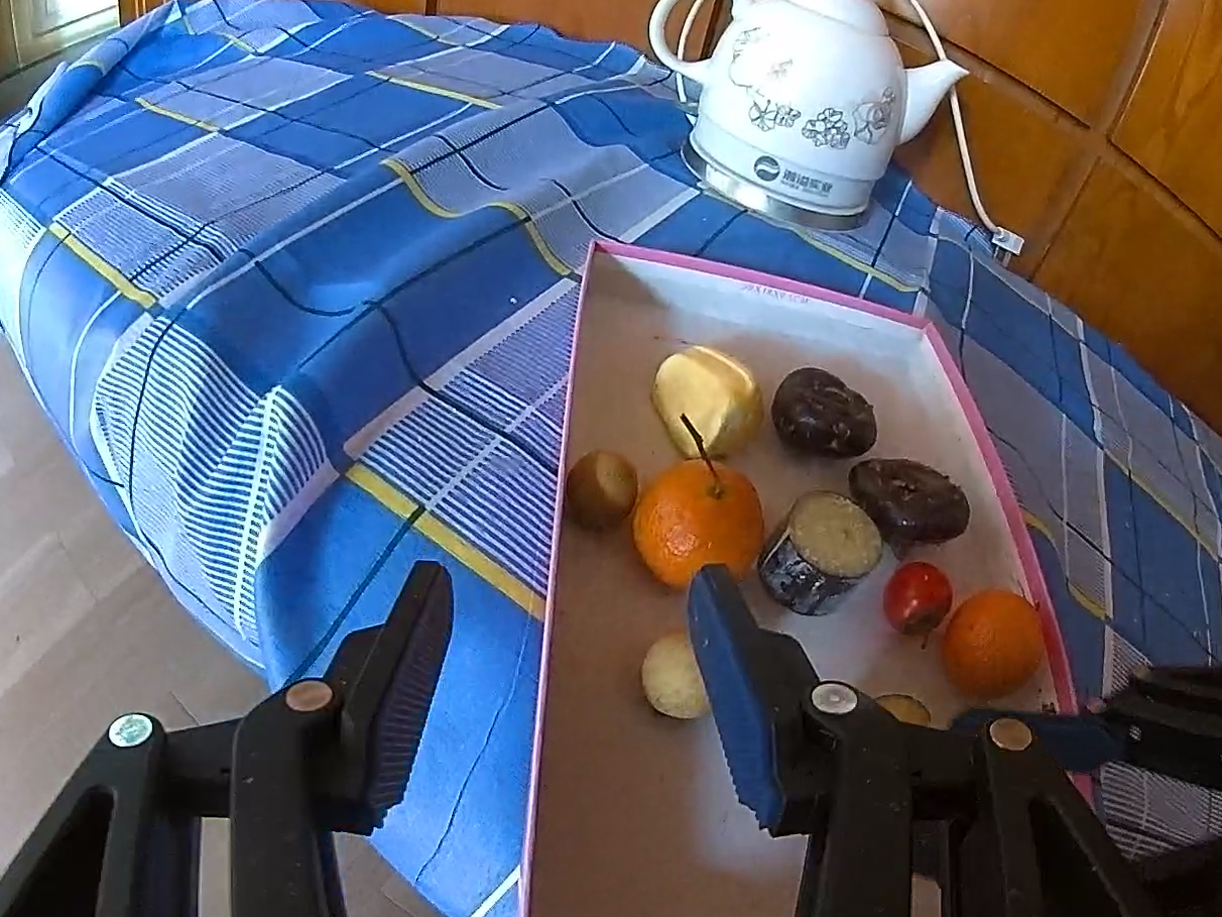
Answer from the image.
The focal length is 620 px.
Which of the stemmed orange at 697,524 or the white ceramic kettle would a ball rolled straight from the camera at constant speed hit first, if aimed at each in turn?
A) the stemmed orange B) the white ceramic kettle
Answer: A
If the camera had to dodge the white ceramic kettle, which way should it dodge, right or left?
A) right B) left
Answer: B
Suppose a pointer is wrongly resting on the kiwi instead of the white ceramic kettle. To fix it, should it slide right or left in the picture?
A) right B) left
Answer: A
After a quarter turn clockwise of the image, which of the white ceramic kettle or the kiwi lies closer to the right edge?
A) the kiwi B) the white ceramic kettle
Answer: B
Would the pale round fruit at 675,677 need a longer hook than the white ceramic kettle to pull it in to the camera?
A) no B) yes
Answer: A
